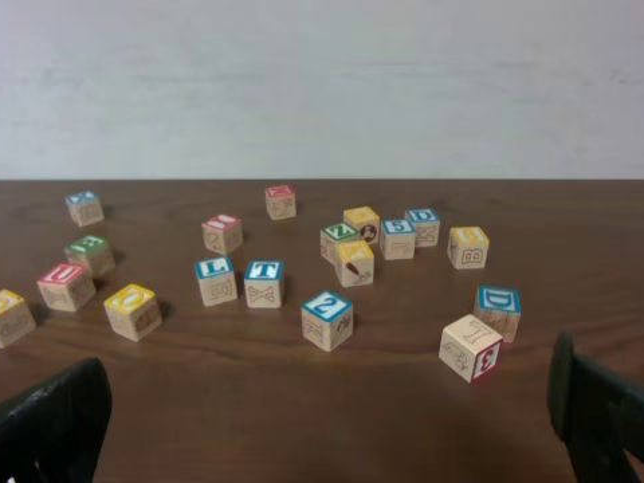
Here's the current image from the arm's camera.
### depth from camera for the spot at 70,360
33.8 cm

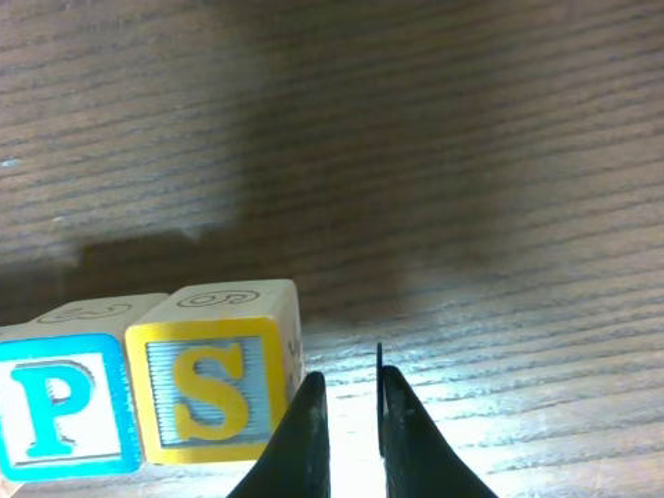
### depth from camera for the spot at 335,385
11.9 cm

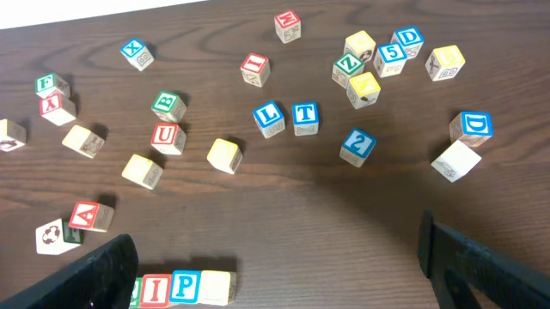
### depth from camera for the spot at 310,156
35.2 cm

